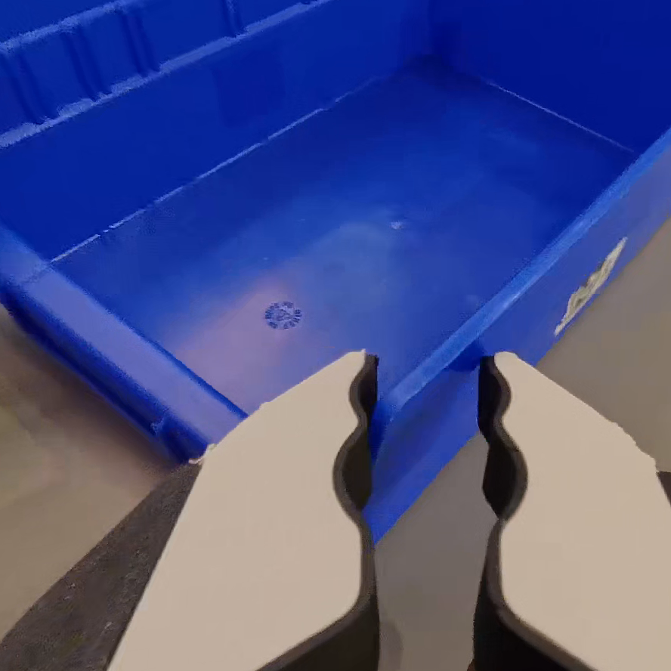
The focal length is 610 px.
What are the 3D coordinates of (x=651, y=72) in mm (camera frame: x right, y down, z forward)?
(154, -124, 290)

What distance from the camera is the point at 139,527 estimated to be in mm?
84

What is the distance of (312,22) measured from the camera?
1.047ft

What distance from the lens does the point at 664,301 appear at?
0.255m

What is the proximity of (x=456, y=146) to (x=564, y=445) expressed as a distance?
0.861ft

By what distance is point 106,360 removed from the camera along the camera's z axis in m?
0.172

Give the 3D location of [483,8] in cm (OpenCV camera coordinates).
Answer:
(8.3, -17.2, 34.3)

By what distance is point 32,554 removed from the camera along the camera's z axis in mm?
200

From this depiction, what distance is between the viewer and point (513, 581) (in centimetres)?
6.9

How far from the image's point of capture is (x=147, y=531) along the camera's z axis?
3.27 inches

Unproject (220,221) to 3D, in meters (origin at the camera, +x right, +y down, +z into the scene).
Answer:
(-0.049, -0.049, 0.296)

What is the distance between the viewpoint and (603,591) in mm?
66

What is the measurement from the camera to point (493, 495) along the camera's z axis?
10.2cm
